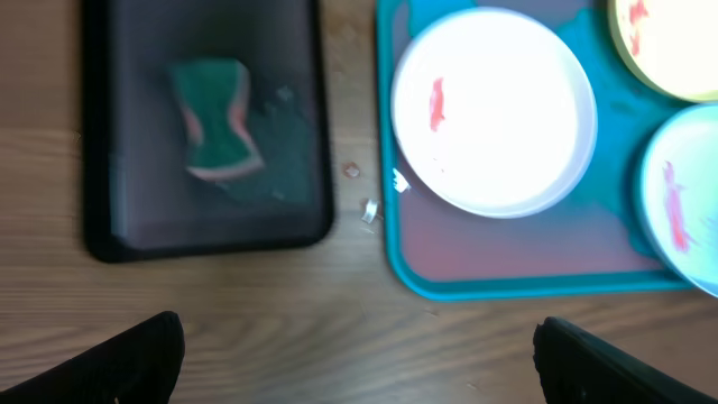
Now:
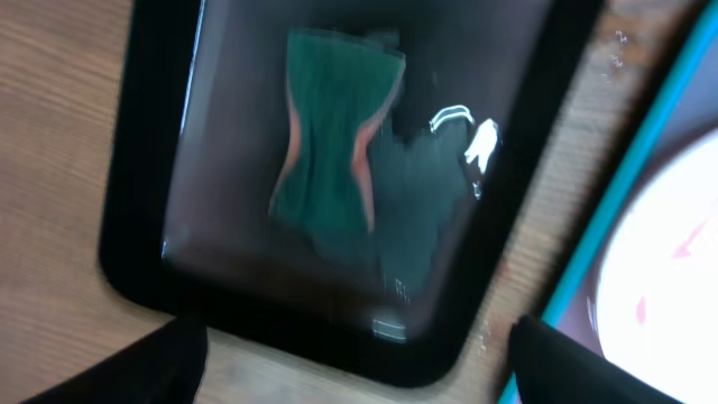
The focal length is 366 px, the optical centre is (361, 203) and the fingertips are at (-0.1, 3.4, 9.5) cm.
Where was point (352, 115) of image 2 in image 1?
[224, 99]
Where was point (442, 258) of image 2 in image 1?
[312, 173]
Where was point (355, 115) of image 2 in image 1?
[223, 99]
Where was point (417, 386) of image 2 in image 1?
[317, 241]
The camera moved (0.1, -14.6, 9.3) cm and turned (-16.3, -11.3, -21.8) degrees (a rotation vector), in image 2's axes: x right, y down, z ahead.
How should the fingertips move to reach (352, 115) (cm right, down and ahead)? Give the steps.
Match in image 1: (224, 99)
Lens distortion: small
Without the rotation = (224, 99) rotated by (16.3, 11.3, 21.8) degrees = (360, -54)
Disparity in y = -54 - 115 = -169 px
Pixels from centre = -54 - 203 = -257 px
Depth = (focal length * move down - pixels from centre * move ahead) / disparity = (366 * (-14.6) - (-257) * 9.3) / (-169) = (-5343.6 - (-2390.1)) / (-169) = -2953.5 / (-169) = 17.5 cm
Right of the camera = (x - centre x) * depth / focal length = (352 - 361) * 17.5 / 366 = -0.4 cm
Down from the camera = (y - centre y) * depth / focal length = (115 - 203) * 17.5 / 366 = -4.2 cm
Offset = (right, down, depth) - fingertips = (-0.4, -4.2, 17.5) - (-0.1, 3.4, 9.5) = (-0.3, -7.6, 8.0) cm
Would closing now pinch that exact spot? no
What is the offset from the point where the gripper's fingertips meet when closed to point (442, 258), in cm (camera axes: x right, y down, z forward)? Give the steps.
Match in image 1: (312, 173)
Lens distortion: small
Without the rotation = (312, 173) rotated by (16.3, 11.3, 21.8) degrees = (419, 62)
Disparity in y = 62 - 258 = -196 px
Pixels from centre = 62 - 203 = -141 px
Depth = (focal length * move down - pixels from centre * move ahead) / disparity = (366 * (-14.6) - (-141) * 9.3) / (-196) = (-5343.6 - (-1311.3)) / (-196) = -4032.3 / (-196) = 20.6 cm
Right of the camera = (x - centre x) * depth / focal length = (442 - 361) * 20.6 / 366 = 4.6 cm
Down from the camera = (y - centre y) * depth / focal length = (258 - 203) * 20.6 / 366 = 3.1 cm
Offset = (right, down, depth) - fingertips = (4.6, 3.1, 20.6) - (-0.1, 3.4, 9.5) = (4.7, -0.3, 11.1) cm
Would closing now pinch that exact spot? no
